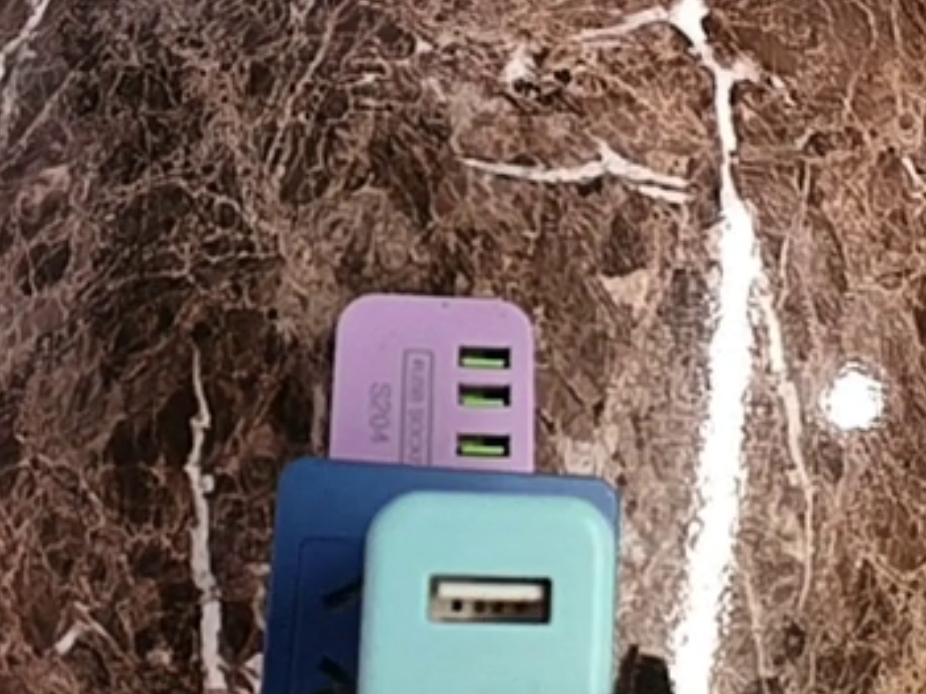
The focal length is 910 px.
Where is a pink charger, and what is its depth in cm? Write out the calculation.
Location: (431, 389)
Edge pixels: (334, 378), (535, 387)
Span in pixels = sqrt((535 - 334)^2 + (387 - 378)^2) = 201 px
Real span ≈ 4.9 cm
Depth = focal length * real span / span in pixels = 910 * 4.9 / 201 = 22.2 cm
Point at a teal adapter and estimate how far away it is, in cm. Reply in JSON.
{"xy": [492, 587], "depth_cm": 8.5}
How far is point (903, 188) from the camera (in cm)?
27.3
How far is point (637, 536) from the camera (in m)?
0.232
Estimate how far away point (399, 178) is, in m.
0.269
